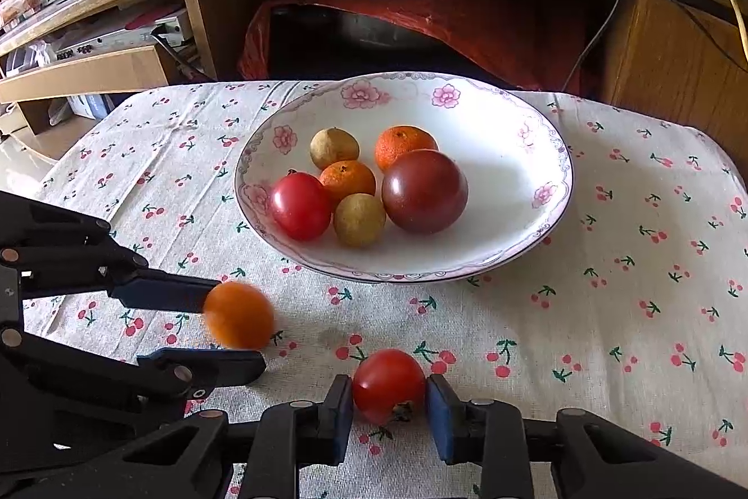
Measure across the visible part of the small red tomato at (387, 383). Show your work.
Physical size ≈ 2.6 cm
Edges: (380, 350), (396, 420)
Apparent size = √((396 - 380)² + (420 - 350)²) = 72 px
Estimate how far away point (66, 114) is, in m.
0.674
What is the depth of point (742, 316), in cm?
17.1
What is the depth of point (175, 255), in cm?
22.0
